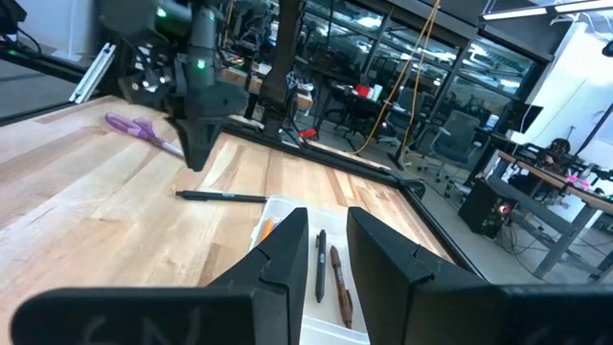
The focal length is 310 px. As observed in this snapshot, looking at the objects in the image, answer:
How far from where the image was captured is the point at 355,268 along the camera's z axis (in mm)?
98

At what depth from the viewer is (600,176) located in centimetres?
269.5

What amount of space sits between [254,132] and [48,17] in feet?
12.06

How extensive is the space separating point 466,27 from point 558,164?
2.31 meters

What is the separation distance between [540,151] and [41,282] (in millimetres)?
3921

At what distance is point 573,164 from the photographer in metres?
2.84

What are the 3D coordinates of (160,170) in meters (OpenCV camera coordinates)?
(-0.223, -0.001, 0.478)

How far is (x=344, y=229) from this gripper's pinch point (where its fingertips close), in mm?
389

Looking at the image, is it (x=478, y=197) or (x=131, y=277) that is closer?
(x=131, y=277)

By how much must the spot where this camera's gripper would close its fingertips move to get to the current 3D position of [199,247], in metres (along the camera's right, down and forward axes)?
(-0.131, 0.069, 0.244)

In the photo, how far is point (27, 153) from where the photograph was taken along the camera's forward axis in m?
0.40

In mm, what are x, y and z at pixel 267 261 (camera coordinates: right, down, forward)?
(-8, 20, 67)

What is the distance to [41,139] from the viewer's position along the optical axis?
1.441ft

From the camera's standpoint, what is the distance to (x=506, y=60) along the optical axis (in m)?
4.40

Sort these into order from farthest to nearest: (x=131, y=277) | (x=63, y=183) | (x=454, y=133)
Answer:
(x=454, y=133)
(x=63, y=183)
(x=131, y=277)

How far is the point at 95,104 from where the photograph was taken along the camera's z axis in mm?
614

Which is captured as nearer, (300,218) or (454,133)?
(300,218)

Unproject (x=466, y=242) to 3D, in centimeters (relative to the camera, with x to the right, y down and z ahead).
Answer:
(150.5, 67.2, 287.9)

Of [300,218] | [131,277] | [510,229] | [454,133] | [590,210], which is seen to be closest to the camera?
[300,218]

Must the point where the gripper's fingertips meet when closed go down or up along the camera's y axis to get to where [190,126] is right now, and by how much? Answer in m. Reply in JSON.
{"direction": "up", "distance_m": 0.068}

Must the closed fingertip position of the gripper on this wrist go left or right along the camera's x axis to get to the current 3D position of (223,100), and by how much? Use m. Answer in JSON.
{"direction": "left", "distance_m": 0.102}

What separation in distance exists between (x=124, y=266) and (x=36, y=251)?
74 millimetres

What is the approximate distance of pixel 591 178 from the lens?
9.003 feet

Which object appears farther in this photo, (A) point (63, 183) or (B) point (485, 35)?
(B) point (485, 35)

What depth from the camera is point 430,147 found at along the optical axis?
4311 millimetres

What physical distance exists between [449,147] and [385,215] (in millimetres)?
4048

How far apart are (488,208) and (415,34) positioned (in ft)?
8.22
